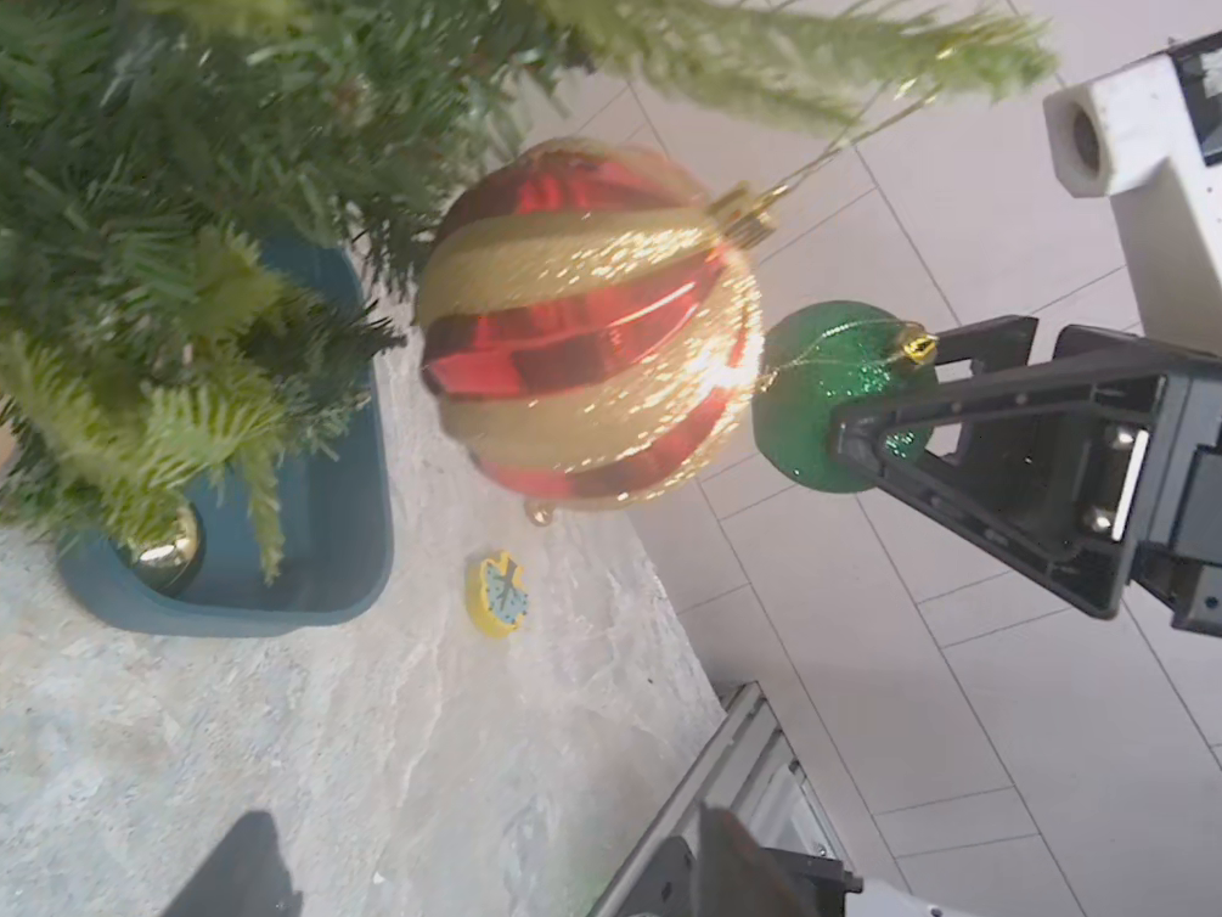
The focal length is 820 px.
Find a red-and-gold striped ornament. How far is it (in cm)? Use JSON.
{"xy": [586, 313], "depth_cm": 15.2}
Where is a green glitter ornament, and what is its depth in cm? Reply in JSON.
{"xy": [838, 353], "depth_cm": 25.5}
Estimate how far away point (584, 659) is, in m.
0.609
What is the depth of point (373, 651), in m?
0.483
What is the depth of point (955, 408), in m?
0.239
